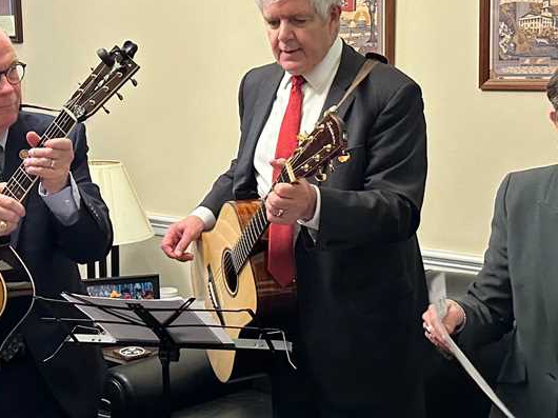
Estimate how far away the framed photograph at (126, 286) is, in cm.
338.5
